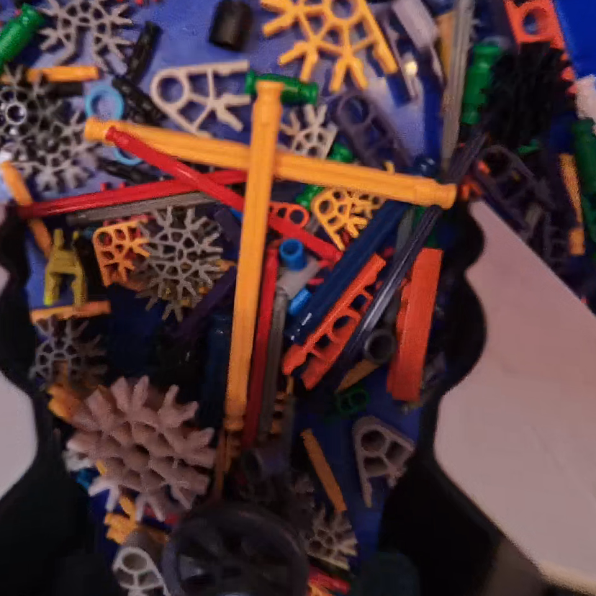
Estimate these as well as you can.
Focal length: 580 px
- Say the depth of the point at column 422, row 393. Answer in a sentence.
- Looking through the camera, the point at column 422, row 393 is about 6.3 in away.
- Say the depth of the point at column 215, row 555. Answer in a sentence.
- Looking through the camera, the point at column 215, row 555 is about 6.0 in away.
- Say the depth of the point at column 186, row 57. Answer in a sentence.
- Looking through the camera, the point at column 186, row 57 is about 5.3 in away.
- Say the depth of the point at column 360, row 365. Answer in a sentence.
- Looking through the camera, the point at column 360, row 365 is about 5.8 in away.
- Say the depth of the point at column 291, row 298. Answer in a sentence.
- Looking through the camera, the point at column 291, row 298 is about 5.5 in away.
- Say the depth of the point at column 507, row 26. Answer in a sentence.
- Looking through the camera, the point at column 507, row 26 is about 5.3 in away.
